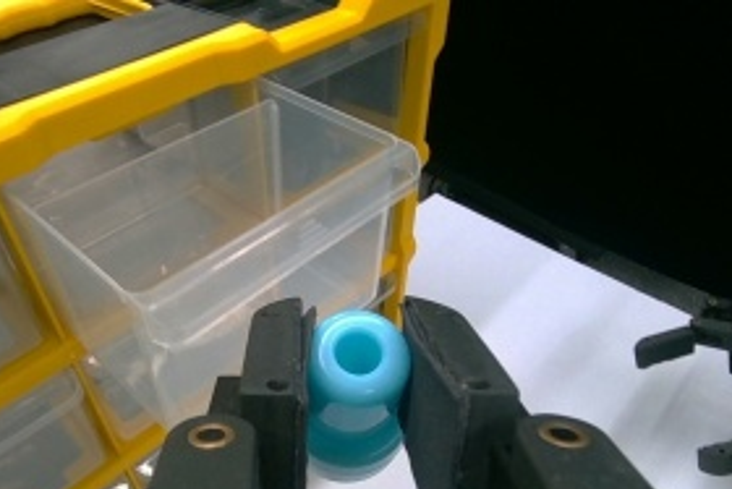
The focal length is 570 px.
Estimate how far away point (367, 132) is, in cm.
21.8
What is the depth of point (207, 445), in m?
0.069
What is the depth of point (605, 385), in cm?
48.1
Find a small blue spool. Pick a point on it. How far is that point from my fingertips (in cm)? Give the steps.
Where the fingertips would meet: at (344, 346), depth ≈ 11.2 cm
Small blue spool: at (359, 362), depth ≈ 10.0 cm
Forward = object depth − fingertip depth = 10.0 − 11.2 = -1.2 cm
Right of the fingertips ≈ 0.1 cm
Down from the fingertips ≈ 0.2 cm
Straight-line distance = √(forward² + right² + down²) = √((-1.2)² + 0.1² + 0.2²) = 1.2 cm
